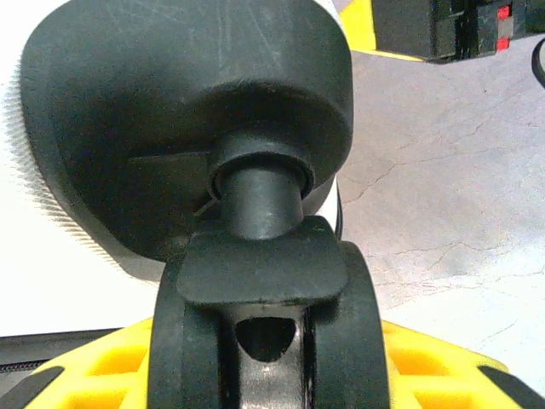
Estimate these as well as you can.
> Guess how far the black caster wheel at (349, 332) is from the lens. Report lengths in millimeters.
56
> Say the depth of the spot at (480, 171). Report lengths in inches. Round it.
12
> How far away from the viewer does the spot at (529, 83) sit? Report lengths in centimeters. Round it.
34
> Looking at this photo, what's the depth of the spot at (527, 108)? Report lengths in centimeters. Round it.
33
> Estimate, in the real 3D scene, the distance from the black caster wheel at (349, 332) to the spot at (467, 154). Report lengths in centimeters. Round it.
32
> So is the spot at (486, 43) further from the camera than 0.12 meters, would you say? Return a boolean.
true
